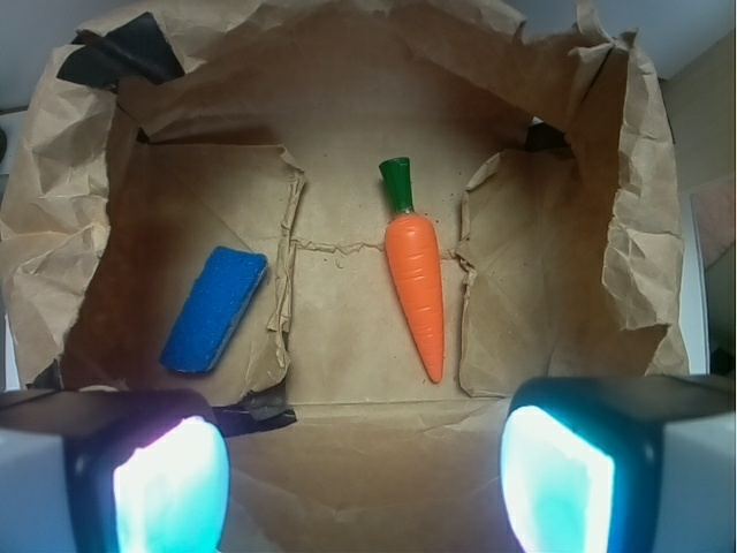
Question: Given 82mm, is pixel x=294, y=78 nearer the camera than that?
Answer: no

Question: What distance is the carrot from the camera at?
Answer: 205mm

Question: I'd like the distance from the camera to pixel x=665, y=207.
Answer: 127mm

